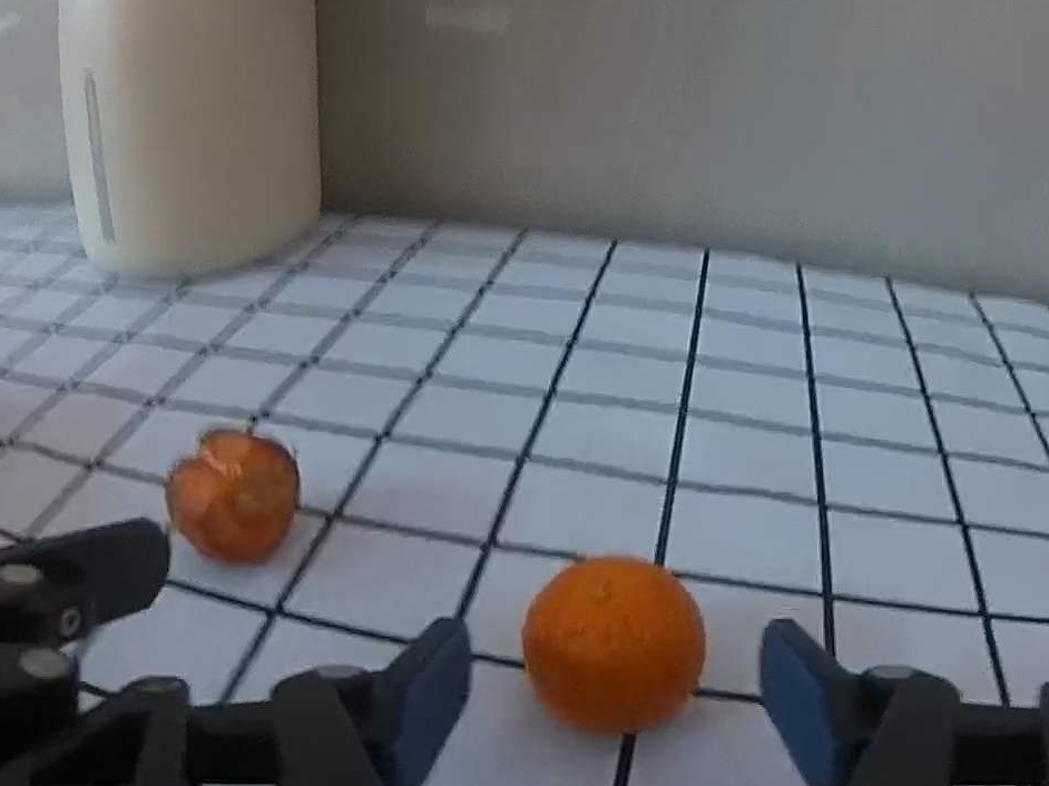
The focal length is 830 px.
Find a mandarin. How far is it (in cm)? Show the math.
Location: (615, 644)
Opposite edges: (521, 646), (706, 646)
Span in the image = 706 - 521 = 185 px
Real span ~ 3.9 cm
Depth = focal length * real span / span in the image = 830 * 3.9 / 185 = 17.5 cm
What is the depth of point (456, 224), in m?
0.423
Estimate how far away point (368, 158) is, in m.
0.425
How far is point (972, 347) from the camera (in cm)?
35.4
